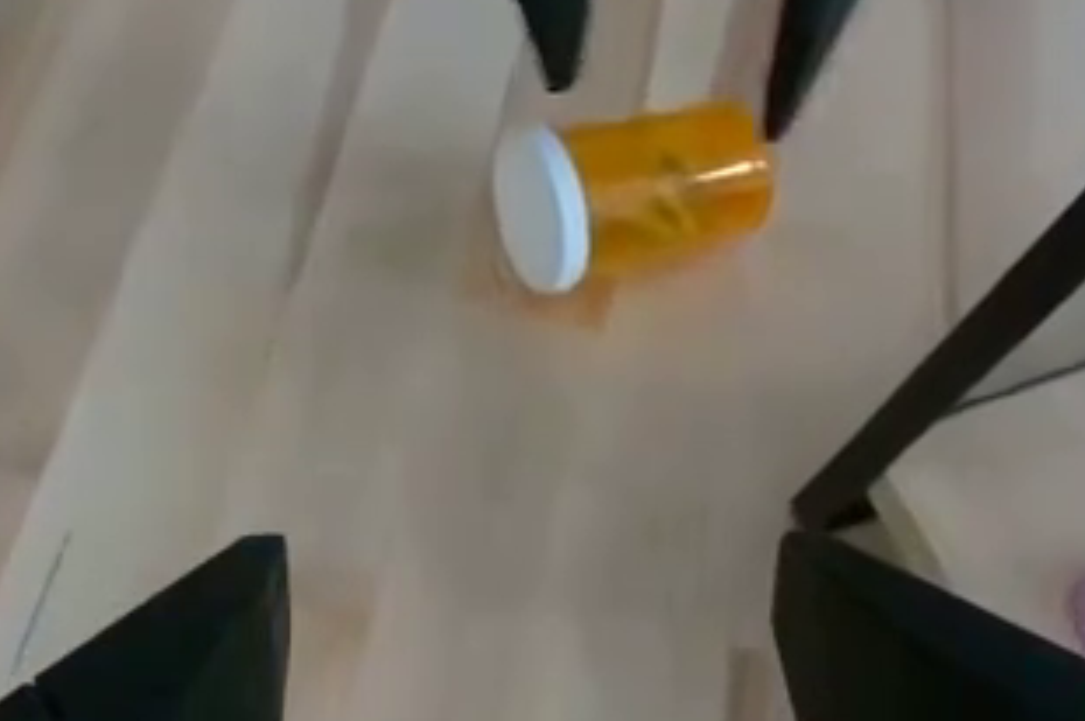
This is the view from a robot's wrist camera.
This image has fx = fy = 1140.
Input: For the orange bottle seen at column 635, row 194 to reach the location of the white cap seen at column 533, row 180, what distances along the camera's left/right, up/down and forward/back are needed? Give it in m.
Output: Left 0.027 m; up 0.004 m; forward 0.000 m
Input: Is the orange bottle too wide for a parallel gripper with a 0.078 m stroke? Write 1 for yes and 0 for no.
Output: 0
